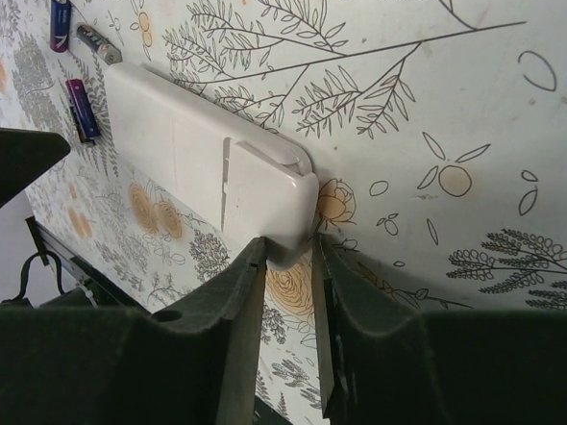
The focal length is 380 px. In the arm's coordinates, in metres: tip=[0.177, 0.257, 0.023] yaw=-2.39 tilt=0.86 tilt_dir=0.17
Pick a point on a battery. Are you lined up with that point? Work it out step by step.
Battery: pixel (60, 4)
Spot straight below the gripper: (288, 246)
Error right in the picture ≈ -0.205 m
Error up in the picture ≈ 0.091 m
Picture right, in the arm's axes = (cos(yaw), sin(yaw)) = (cos(-2.39), sin(-2.39)) = (-0.731, -0.683)
Picture up, in the arm's axes = (-sin(yaw), cos(yaw)) = (0.683, -0.731)
Move = error right × picture right + error up × picture up = -0.205 × (-0.731, -0.683) + 0.091 × (0.683, -0.731) = (0.212, 0.073) m
New position = tip + move = (0.177, 0.257) + (0.212, 0.073) = (0.389, 0.330) m
Length of the move = √(0.212² + 0.073²) = 0.224 m
Lined up (within 0.02 m)? 0.224 ≥ 0.02, so no
